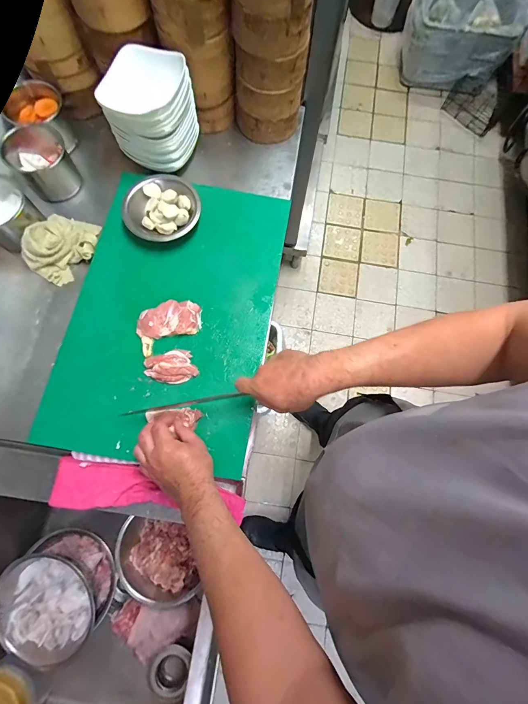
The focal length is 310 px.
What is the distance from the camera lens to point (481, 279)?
1.62 metres

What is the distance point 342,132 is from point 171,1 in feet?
5.36

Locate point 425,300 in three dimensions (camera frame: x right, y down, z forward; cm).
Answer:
(82.8, -25.9, 158.6)

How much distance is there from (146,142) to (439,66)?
2.06 metres

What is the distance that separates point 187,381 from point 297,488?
1.00 meters

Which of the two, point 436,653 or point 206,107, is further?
point 206,107

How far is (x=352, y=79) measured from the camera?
1860 millimetres

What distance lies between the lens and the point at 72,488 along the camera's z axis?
0.55 m

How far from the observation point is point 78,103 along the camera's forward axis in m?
0.73

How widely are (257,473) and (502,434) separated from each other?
4.046 feet

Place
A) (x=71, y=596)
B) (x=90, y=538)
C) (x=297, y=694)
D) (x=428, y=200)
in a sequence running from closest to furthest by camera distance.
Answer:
(x=297, y=694), (x=71, y=596), (x=90, y=538), (x=428, y=200)

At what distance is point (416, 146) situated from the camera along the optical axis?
1823 millimetres

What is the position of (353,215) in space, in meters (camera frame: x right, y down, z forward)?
(0.492, -0.742, 1.698)

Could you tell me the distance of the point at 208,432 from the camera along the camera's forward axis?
1.825 ft

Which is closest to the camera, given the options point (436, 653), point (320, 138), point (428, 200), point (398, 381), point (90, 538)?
point (436, 653)

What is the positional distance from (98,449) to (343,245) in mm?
1498

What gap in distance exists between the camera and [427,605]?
0.18 metres

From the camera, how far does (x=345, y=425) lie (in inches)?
22.82

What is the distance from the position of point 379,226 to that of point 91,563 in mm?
1819

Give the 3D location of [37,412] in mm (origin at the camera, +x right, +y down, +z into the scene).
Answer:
(-410, 111, 565)

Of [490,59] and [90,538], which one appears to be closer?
[90,538]

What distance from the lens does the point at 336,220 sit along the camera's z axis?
5.579ft

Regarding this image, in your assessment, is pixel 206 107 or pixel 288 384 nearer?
pixel 288 384
